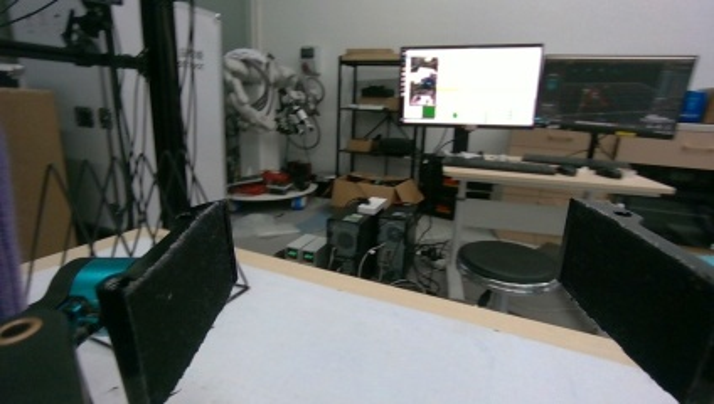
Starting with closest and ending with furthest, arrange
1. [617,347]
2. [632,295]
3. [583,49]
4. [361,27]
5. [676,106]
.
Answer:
[632,295] < [617,347] < [676,106] < [583,49] < [361,27]

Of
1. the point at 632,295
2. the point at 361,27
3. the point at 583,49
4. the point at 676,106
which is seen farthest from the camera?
the point at 361,27

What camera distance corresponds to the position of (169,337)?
66mm

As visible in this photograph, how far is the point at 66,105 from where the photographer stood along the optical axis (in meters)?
2.114

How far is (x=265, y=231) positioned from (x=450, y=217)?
1.438 metres

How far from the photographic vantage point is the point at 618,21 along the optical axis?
2.421 metres

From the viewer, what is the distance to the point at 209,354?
0.359 meters

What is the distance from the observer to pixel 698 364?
0.063m

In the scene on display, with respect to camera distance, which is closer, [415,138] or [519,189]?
[519,189]

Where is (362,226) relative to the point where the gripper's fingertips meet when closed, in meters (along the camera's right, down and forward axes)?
(0.021, 0.105, 1.594)

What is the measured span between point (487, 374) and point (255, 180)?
282.4 centimetres

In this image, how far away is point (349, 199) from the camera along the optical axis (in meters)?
2.809

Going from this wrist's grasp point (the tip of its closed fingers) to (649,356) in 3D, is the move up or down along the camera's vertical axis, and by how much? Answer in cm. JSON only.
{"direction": "down", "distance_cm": 2.3}

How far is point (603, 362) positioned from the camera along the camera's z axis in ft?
1.224

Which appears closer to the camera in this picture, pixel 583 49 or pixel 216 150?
pixel 216 150

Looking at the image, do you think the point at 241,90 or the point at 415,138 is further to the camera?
the point at 415,138

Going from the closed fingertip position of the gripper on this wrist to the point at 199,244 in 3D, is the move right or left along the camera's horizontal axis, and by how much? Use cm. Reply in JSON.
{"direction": "left", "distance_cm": 4.3}

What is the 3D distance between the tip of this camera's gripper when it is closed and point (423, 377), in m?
0.284

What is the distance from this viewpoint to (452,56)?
64.50 inches

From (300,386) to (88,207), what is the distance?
2420 millimetres

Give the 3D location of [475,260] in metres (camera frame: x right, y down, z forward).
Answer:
(0.380, 0.185, 1.165)

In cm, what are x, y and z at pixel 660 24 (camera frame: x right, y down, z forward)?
(196.0, -114.5, 233.7)

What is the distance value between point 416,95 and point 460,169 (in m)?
0.472

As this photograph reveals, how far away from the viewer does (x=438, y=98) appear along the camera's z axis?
5.574ft

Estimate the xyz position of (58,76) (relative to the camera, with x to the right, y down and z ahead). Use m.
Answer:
(-1.719, -0.723, 2.086)

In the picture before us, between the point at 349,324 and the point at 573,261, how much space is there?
353mm

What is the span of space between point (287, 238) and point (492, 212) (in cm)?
130.4
